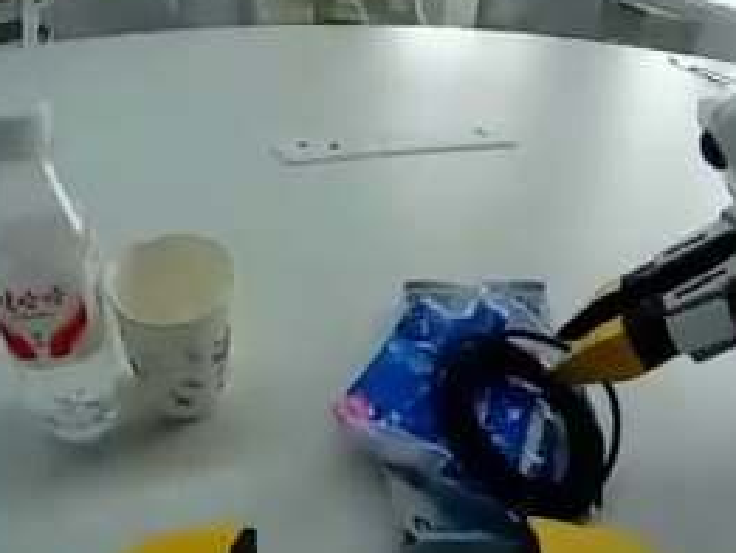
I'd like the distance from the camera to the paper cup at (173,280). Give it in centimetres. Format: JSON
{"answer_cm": 29.5}

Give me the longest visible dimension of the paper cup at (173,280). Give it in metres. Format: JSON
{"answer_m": 0.095}

